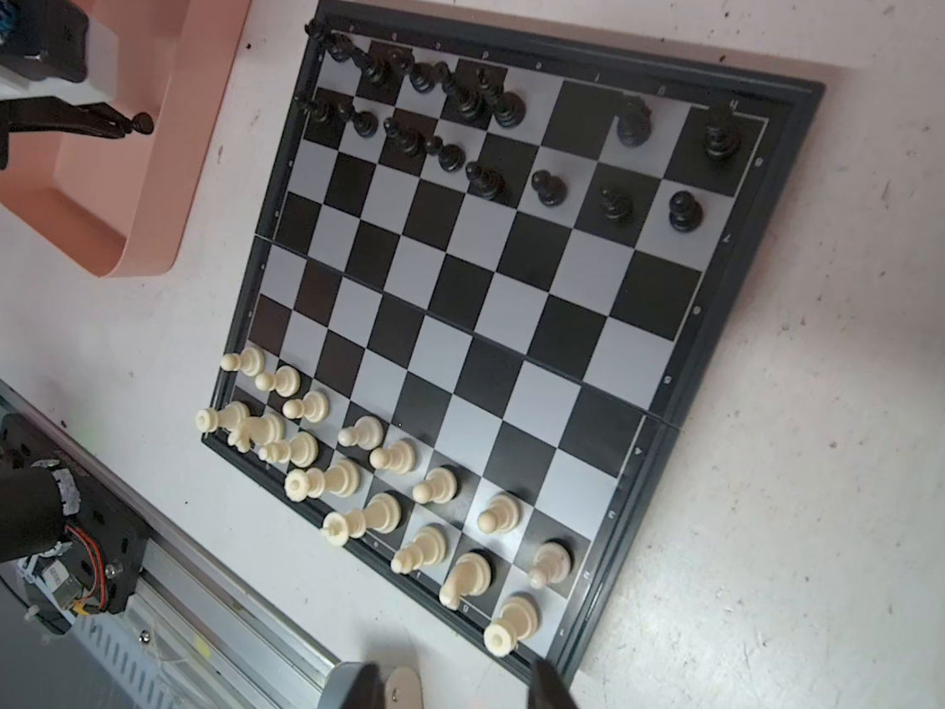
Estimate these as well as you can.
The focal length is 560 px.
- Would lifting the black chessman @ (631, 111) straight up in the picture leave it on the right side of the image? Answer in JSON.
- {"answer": "yes"}
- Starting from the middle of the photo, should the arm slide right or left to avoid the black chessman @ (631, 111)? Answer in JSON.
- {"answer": "left"}
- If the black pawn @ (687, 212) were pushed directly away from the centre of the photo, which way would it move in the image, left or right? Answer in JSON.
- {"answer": "right"}
